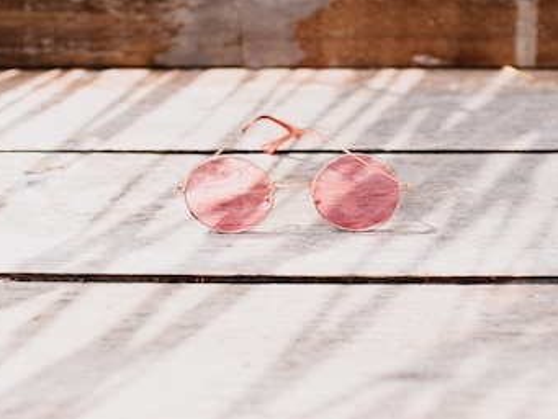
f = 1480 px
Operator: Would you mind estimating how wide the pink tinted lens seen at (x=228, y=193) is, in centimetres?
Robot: 5.4 centimetres
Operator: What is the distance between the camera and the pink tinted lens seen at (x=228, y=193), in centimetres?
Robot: 89.4 centimetres
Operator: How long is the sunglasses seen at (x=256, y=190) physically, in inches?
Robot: 5.5 inches
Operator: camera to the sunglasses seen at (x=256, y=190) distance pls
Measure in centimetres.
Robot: 91.7 centimetres
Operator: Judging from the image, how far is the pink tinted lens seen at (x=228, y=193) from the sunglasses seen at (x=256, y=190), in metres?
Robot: 0.027 metres
